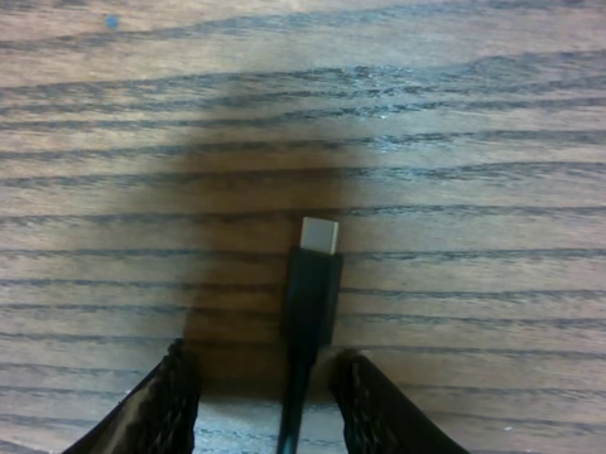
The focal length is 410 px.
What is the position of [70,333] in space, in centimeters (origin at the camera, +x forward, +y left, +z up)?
(9.8, 5.8, -2.7)

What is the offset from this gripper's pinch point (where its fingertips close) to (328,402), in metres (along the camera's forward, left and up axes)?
(0.007, -0.012, -0.009)

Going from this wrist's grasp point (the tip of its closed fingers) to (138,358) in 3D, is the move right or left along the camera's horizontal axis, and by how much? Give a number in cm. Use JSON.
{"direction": "left", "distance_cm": 3.5}

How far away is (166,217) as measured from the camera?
0.314ft

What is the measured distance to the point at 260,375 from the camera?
3.96 inches

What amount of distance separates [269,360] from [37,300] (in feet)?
0.195

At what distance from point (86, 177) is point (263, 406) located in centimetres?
7.1

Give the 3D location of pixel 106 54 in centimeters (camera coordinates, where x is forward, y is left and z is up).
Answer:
(9.1, 4.5, 4.0)

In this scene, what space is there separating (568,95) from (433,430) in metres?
0.080

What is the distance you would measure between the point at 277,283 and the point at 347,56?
0.180ft

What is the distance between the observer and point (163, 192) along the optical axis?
0.312ft

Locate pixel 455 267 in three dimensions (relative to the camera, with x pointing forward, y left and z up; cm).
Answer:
(9.9, -3.6, -1.0)

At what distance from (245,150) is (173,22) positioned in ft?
0.110

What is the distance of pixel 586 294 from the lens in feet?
0.330

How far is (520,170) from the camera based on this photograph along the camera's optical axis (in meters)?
0.097

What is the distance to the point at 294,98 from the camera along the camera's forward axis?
9.4 centimetres

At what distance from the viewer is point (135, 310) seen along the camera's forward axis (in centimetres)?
9.8

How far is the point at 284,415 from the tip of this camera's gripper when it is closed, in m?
0.014

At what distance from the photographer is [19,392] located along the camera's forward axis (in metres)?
0.100

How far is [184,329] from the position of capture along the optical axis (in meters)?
0.099

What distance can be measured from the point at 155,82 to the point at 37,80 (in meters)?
0.028
